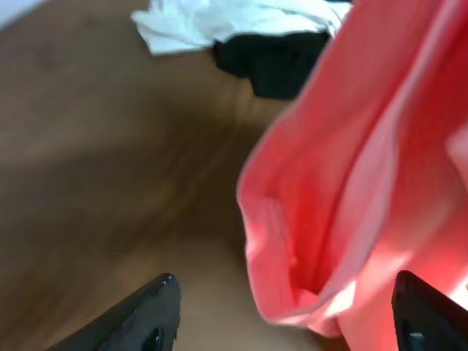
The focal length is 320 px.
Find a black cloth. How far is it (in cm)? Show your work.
Position in the image: (274, 59)
Opposite edges: (271, 36), (273, 98)
Apparent size = √((273 - 271)² + (98 - 36)²) = 62 px
True size ≈ 8.3 cm
Distance = focal length · true size / apparent size = 320 · 8.3 / 62 = 42.8 cm
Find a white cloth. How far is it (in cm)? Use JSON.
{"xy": [181, 24], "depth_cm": 44.6}
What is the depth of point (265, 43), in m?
0.43
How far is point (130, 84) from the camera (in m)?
0.41
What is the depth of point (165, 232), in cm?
32.4
